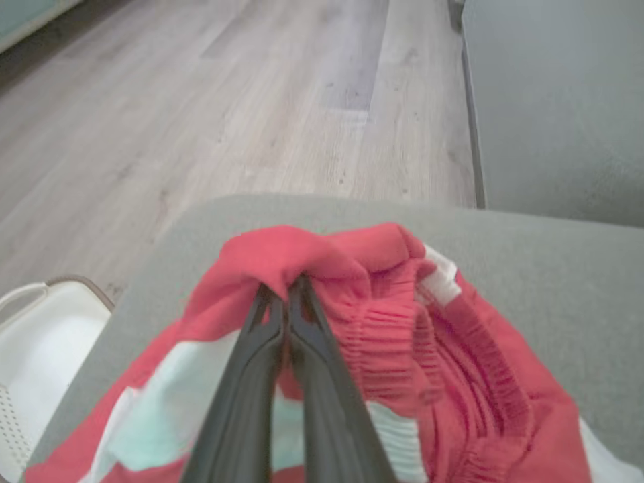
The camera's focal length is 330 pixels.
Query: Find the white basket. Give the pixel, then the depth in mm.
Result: 23,362, 489 mm
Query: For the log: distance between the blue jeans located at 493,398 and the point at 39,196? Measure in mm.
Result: Not in view
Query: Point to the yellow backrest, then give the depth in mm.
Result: Not in this picture
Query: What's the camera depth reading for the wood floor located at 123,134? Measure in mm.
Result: 1165 mm
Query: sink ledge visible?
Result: Nope
